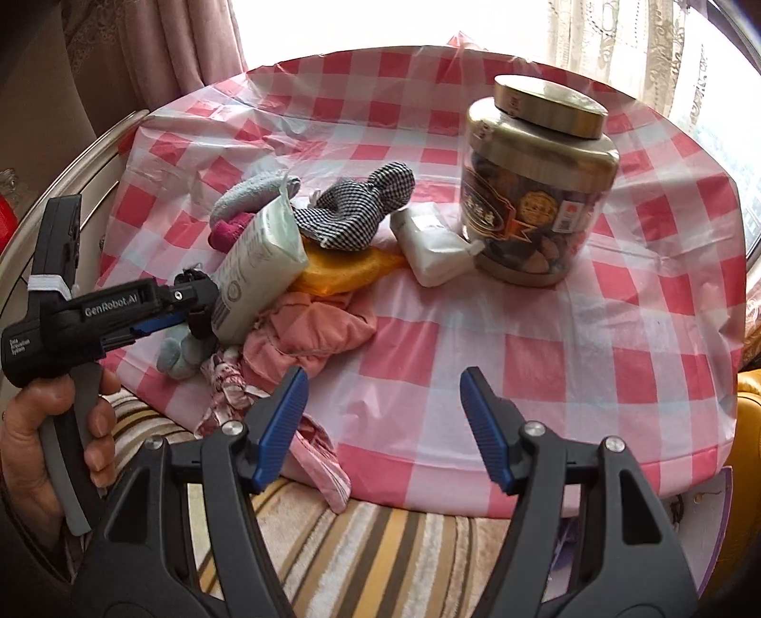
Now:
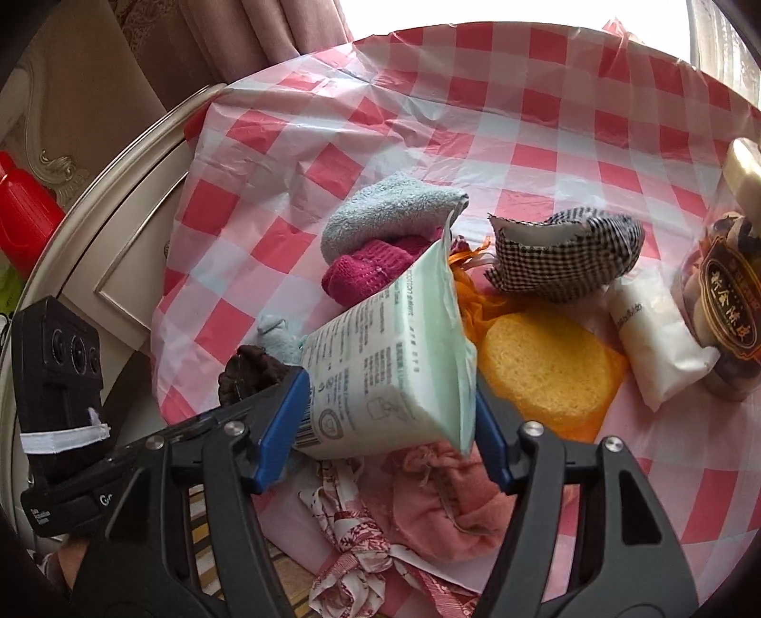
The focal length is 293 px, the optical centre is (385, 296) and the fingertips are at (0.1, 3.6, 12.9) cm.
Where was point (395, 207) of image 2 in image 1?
[252, 190]
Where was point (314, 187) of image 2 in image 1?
[208, 188]
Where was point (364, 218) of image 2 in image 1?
[234, 199]
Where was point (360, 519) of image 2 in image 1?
[229, 364]
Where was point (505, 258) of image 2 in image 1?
[314, 210]
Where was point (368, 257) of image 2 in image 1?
[235, 222]
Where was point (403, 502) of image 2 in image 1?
[248, 344]
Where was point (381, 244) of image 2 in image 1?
[244, 214]
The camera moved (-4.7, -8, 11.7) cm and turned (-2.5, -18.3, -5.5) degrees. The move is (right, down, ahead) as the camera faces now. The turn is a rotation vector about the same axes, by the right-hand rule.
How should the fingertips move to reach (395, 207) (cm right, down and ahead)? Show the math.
In image 1: (252, 190)
Lens distortion: too large to triangulate
Estimated depth ≈ 20.8 cm
Right of the camera ≈ 0.7 cm
Down from the camera ≈ -6.5 cm
From the fingertips = (right, down, depth) − fingertips = (0.7, -6.5, 20.8) − (0.1, 3.6, 12.9) = (0.6, -10.1, 7.9) cm
Would the fingertips close on that exact spot? no
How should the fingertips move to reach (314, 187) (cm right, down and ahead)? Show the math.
In image 1: (208, 188)
Lens distortion: too large to triangulate
Estimated depth ≈ 31.4 cm
Right of the camera ≈ -8.1 cm
Down from the camera ≈ -12.6 cm
From the fingertips = (right, down, depth) − fingertips = (-8.1, -12.6, 31.4) − (0.1, 3.6, 12.9) = (-8.2, -16.2, 18.5) cm
Would the fingertips close on that exact spot? no
